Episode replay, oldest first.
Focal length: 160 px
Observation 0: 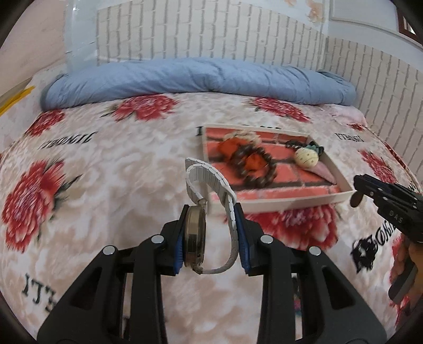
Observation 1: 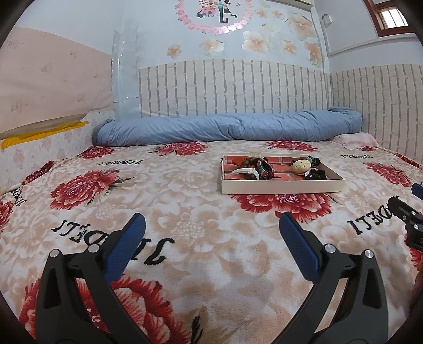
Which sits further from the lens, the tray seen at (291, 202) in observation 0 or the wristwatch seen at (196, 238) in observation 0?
The tray.
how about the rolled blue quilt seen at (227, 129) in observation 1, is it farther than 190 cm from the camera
No.
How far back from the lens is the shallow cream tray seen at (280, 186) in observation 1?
33.7 cm.
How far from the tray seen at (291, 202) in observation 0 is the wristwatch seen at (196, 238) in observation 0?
21.1 cm.
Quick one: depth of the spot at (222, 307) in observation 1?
12.2 cm.
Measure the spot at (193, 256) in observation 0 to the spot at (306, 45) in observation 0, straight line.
156.3 cm.
